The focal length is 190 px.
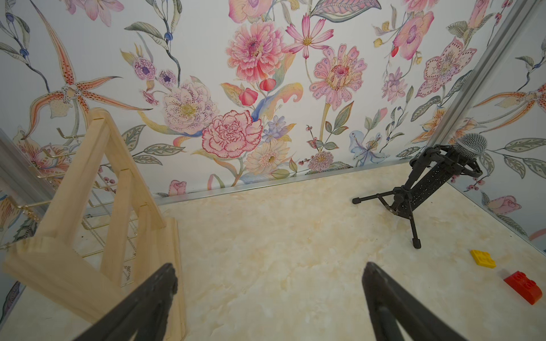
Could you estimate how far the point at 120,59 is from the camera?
1.152 feet

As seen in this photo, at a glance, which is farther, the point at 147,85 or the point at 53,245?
the point at 147,85

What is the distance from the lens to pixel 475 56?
563 mm

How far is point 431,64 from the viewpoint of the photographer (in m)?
0.534

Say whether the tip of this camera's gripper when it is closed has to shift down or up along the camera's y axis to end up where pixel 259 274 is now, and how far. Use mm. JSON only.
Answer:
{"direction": "down", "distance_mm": 159}

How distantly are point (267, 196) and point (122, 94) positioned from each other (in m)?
0.398

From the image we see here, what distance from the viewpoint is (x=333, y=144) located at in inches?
23.71

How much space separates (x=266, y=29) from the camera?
38.0cm

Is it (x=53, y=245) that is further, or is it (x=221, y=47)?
(x=221, y=47)

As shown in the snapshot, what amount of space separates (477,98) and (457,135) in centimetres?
11.9

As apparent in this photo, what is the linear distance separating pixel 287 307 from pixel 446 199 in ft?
1.877

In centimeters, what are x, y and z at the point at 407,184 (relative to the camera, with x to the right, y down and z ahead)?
(33.2, 4.1, 46.3)

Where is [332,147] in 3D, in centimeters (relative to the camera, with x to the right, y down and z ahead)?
(19.8, -5.7, 60.9)

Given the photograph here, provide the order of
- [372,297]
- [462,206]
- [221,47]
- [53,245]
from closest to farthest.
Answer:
[372,297]
[53,245]
[221,47]
[462,206]

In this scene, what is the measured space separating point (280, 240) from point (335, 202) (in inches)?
7.85

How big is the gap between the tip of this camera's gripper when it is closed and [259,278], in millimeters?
335

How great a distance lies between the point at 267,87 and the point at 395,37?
326 millimetres

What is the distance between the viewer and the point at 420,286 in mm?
392

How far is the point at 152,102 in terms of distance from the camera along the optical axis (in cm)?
40.5

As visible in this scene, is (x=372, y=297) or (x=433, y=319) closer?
(x=433, y=319)

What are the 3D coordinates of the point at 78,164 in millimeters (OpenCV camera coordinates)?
(-206, -1, 205)

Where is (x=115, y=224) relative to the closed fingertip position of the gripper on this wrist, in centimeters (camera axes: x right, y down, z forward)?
(-20.0, 2.1, 15.2)

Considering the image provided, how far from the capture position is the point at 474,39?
52.8 cm

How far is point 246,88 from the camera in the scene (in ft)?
1.430

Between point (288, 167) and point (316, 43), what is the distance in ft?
1.055

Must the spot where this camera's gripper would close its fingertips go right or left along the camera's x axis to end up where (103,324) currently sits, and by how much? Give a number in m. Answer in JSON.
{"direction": "left", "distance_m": 0.053}

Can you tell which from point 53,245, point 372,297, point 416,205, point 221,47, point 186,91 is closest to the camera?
point 372,297
